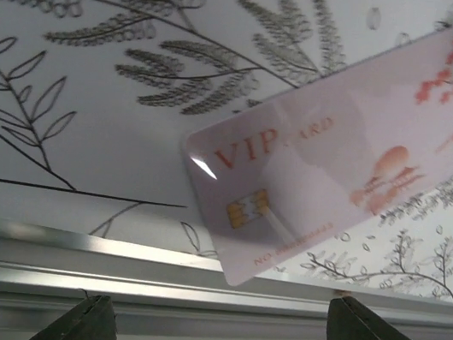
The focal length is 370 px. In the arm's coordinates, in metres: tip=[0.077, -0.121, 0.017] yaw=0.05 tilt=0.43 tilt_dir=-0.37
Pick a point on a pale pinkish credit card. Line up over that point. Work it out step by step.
Pale pinkish credit card: at (346, 145)
Spot straight below the gripper: (203, 275)
Gap right in the image ≈ 0.043 m
Gap up in the image ≈ 0.033 m
Image right, in the arm's axes = (cos(yaw), sin(yaw)) = (cos(0.05), sin(0.05)) = (0.999, 0.050)
Image up, in the arm's axes = (-sin(yaw), cos(yaw)) = (-0.050, 0.999)
Move = gap right × image right + gap up × image up = 0.043 × (0.999, 0.050) + 0.033 × (-0.050, 0.999) = (0.041, 0.035) m
New position = tip + move = (0.077, -0.121) + (0.041, 0.035) = (0.118, -0.086) m
Length of the move = √(0.041² + 0.035²) = 0.054 m
Lined up to begin with (within 0.02 m)? 0.054 ≥ 0.02, so no
